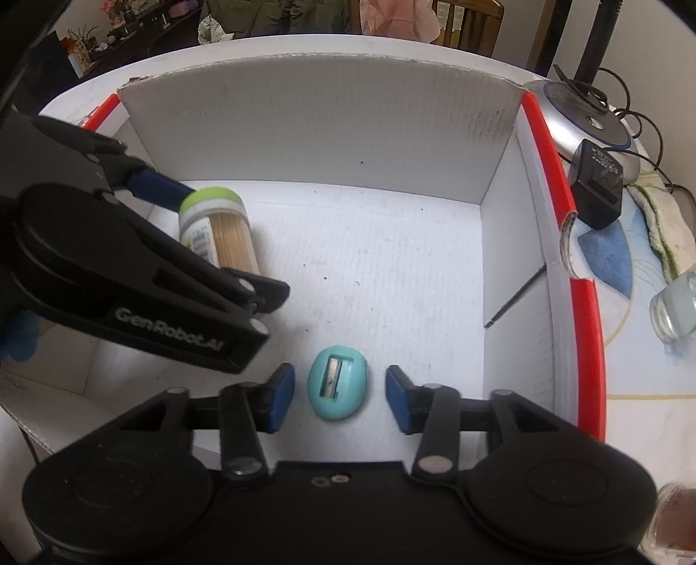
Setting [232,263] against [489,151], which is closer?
[232,263]

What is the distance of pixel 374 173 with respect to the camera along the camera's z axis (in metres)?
0.223

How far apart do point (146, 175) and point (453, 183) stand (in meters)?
0.204

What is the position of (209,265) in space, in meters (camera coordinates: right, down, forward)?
(-0.046, -0.011, 0.105)

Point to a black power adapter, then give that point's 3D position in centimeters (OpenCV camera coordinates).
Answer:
(598,191), at (21.4, -8.8, 19.6)

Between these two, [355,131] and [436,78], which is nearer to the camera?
[436,78]

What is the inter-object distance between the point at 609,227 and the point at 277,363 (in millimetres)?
310

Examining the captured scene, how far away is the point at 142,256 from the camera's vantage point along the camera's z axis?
0.257ft

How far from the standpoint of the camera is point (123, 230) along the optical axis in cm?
8.0

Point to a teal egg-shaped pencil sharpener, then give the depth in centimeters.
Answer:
(339,383), 16.4 centimeters

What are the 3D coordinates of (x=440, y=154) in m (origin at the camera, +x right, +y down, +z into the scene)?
(0.066, -0.096, 0.195)

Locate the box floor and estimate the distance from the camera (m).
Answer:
(392, 270), 0.211 m

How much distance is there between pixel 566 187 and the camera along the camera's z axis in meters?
0.103

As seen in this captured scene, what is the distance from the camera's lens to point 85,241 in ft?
0.209

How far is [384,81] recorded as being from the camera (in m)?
0.156

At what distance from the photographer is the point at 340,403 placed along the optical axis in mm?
160

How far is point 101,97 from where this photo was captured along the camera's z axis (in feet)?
1.260

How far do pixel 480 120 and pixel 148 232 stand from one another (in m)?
0.185

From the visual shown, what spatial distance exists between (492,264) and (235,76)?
7.99 inches

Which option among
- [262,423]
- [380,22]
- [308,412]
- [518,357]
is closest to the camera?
[262,423]
